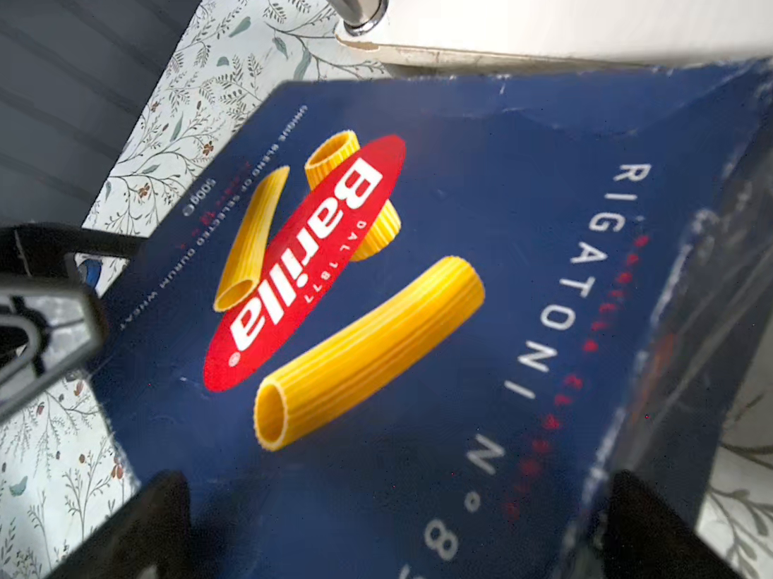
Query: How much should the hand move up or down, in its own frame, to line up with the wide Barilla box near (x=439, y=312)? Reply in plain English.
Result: Estimate: 1.1 inches up.
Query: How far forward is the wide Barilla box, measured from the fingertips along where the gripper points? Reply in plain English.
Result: Approx. 0.8 inches.
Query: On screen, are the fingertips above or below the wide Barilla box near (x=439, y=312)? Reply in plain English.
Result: The fingertips appear below the wide Barilla box near (x=439, y=312) in the picture.
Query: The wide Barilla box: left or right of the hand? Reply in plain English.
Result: Right, I think.
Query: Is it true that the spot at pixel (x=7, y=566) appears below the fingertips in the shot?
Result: Yes.
